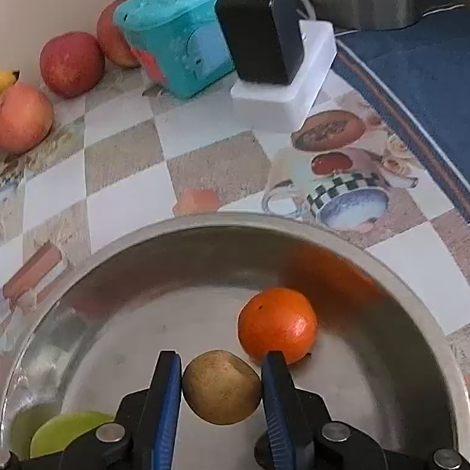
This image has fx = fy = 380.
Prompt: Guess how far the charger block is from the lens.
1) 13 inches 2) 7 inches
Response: 2

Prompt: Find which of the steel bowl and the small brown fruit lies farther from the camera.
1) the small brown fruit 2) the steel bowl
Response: 2

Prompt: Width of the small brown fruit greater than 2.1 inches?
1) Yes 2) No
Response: 2

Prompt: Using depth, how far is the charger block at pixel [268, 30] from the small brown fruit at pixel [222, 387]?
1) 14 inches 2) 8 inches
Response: 2

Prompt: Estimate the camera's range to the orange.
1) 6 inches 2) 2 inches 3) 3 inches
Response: 1

